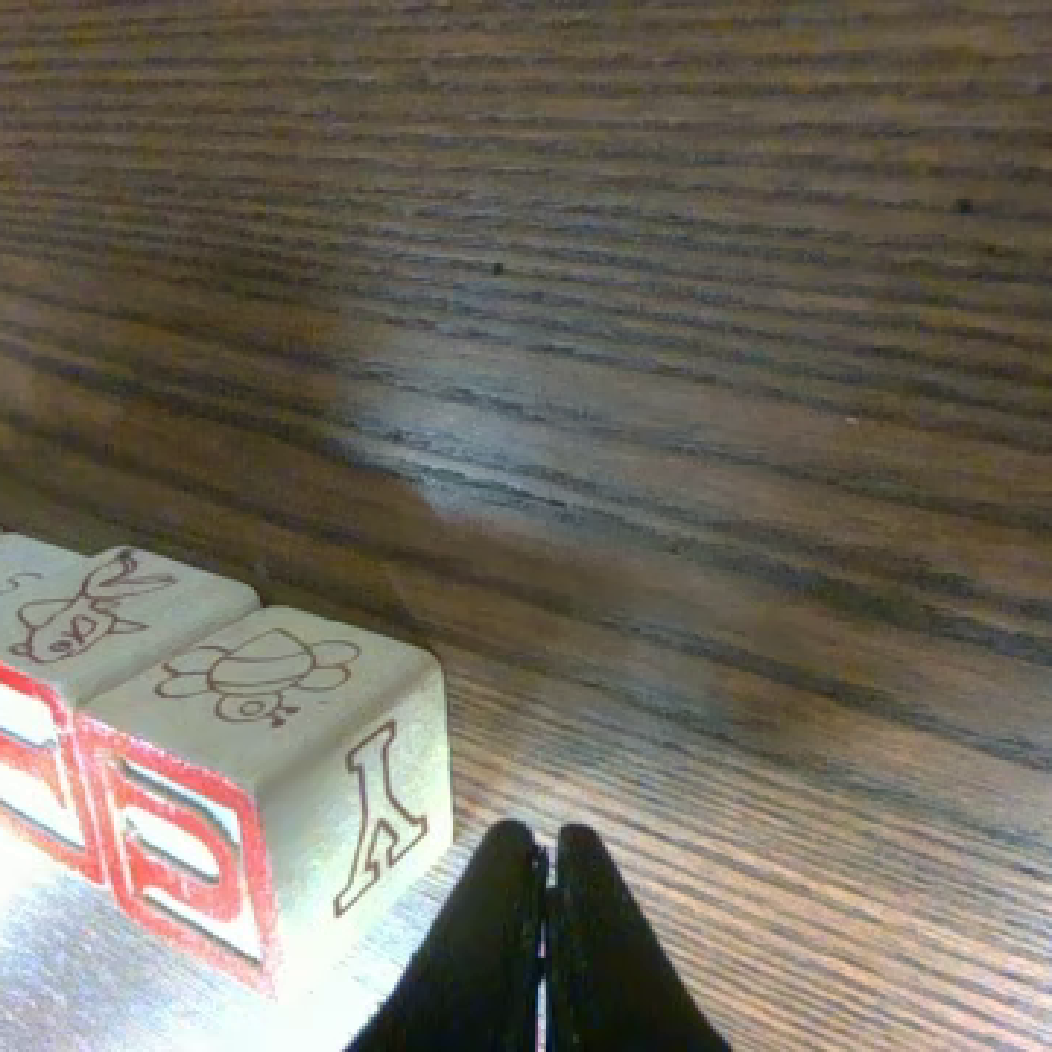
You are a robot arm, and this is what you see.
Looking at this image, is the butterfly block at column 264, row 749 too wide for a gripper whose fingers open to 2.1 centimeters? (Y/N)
Y

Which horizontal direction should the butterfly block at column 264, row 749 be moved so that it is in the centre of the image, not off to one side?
right

